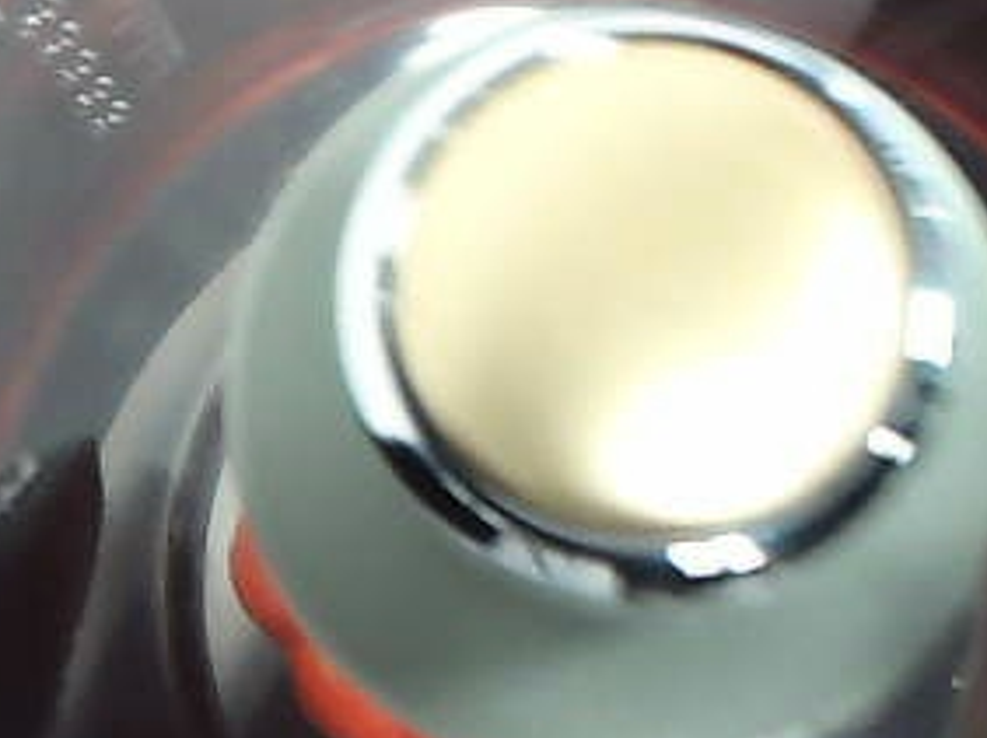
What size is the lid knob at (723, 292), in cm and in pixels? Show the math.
True size ≈ 3.9 cm
Edge pixels: (390, 292), (904, 292)
Size in pixels = 904 - 390 = 514 px
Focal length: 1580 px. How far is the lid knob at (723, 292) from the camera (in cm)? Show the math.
Distance from the camera = focal length · true size / size in pixels = 1580 · 3.9 / 514 = 12.0 cm
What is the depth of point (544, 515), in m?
0.116
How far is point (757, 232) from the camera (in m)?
0.123
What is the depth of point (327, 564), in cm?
13.2
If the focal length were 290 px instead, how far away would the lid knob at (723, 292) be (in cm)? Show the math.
Distance from the camera = focal length · true size / size in pixels = 290 · 3.9 / 514 = 2.2 cm
